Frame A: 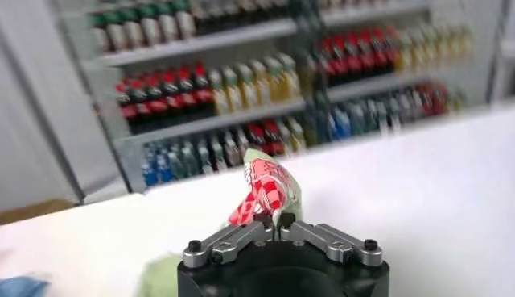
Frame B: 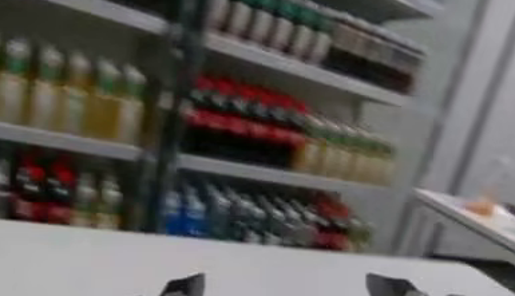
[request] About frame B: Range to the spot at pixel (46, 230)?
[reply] 0.50 m
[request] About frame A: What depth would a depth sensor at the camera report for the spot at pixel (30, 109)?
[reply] 1.64 m
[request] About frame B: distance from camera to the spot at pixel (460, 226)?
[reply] 1.37 m
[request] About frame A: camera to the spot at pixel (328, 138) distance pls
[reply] 1.40 m
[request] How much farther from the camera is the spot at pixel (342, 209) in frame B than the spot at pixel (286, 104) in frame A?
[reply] 0.38 m
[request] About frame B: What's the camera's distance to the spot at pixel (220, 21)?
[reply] 1.31 m
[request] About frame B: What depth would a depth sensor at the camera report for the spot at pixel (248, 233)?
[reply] 1.49 m
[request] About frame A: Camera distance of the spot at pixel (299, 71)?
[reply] 1.29 m
